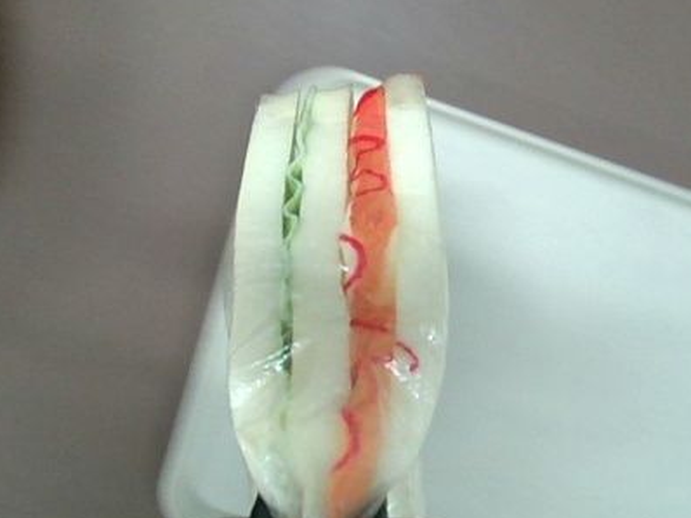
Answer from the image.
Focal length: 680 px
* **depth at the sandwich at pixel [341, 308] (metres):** 0.13
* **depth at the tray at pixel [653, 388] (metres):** 0.35
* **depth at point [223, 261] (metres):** 0.35
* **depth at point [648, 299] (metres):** 0.34
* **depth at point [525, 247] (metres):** 0.34
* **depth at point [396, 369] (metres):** 0.13
